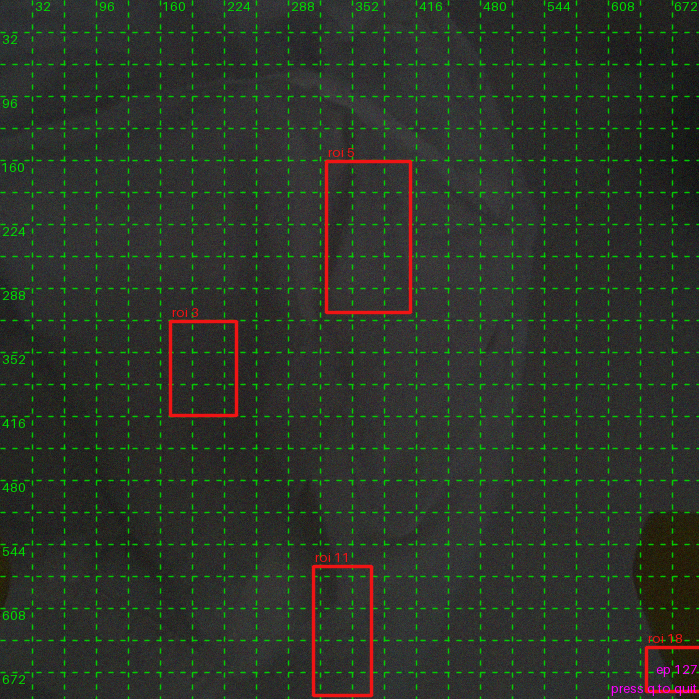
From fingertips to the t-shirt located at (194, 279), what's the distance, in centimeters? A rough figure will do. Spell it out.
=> Eleven centimetres
